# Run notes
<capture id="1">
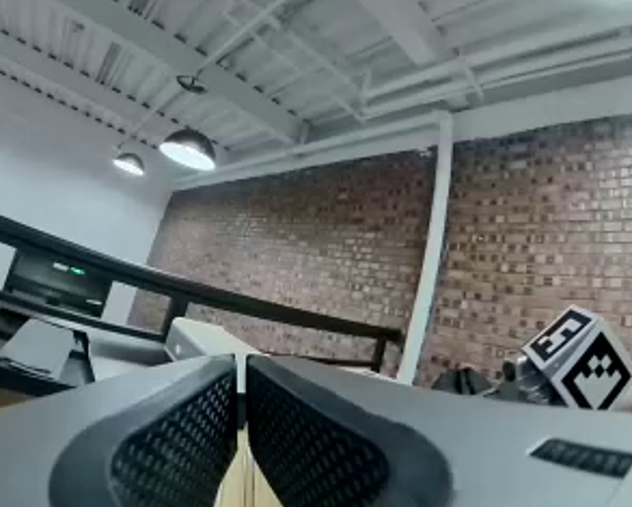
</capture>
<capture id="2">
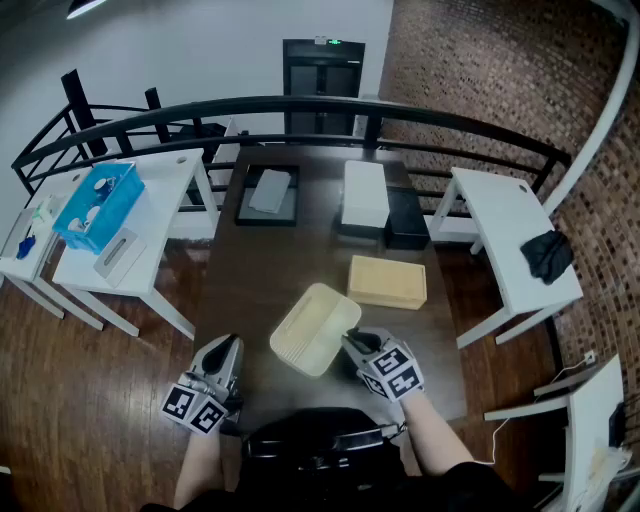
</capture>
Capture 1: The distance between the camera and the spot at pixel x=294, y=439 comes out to 9.1 cm.
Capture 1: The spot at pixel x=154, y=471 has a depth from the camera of 6.8 cm.
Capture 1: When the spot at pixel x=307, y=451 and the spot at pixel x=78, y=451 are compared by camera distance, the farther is the spot at pixel x=307, y=451.
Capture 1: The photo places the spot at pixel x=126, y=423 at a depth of 6.3 cm.
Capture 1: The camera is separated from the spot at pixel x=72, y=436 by 5.3 cm.
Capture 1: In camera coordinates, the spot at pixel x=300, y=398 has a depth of 8.5 cm.
